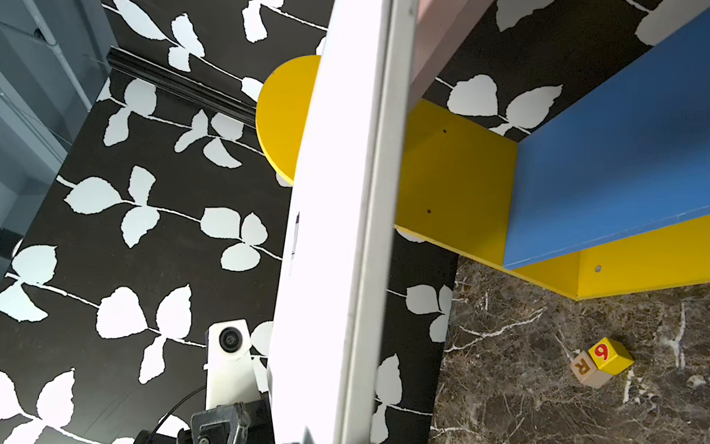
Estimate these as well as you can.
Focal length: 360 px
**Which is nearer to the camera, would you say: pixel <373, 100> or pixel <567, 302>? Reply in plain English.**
Should be pixel <373, 100>.

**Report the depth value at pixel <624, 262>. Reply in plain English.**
Estimated at 20.5 inches.

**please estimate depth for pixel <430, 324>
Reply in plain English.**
Estimated at 35.2 inches.

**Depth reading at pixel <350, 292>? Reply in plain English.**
Close to 2.8 inches.

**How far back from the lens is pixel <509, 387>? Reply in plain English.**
That's 24.9 inches.

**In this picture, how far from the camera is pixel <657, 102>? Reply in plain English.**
I'd estimate 16.1 inches.

